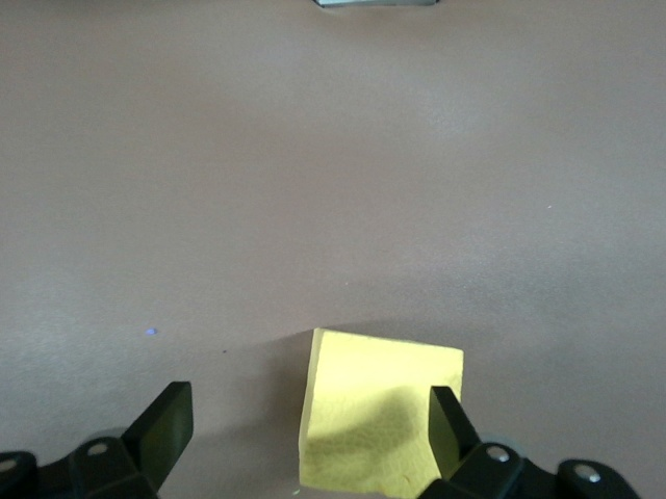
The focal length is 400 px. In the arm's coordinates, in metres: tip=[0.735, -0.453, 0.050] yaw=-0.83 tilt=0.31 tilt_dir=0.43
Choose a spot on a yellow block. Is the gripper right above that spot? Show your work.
Yellow block: pixel (364, 423)
Spot straight below the gripper: (311, 406)
Offset right in the picture ≈ 0.020 m
Offset up in the picture ≈ -0.006 m
Picture right, in the arm's axes = (cos(yaw), sin(yaw)) = (cos(-0.83), sin(-0.83)) = (0.675, -0.738)
Picture up, in the arm's axes = (-sin(yaw), cos(yaw)) = (0.738, 0.675)
Move = offset right × picture right + offset up × picture up = 0.020 × (0.675, -0.738) + (-0.006) × (0.738, 0.675) = (0.009, -0.019) m
Target = tip + move = (0.735, -0.453) + (0.009, -0.019) = (0.744, -0.472) m
Distance to move = √(0.009² + (-0.019)²) = 0.021 m
Lined up (within 0.02 m)? 0.021 ≥ 0.02, so no
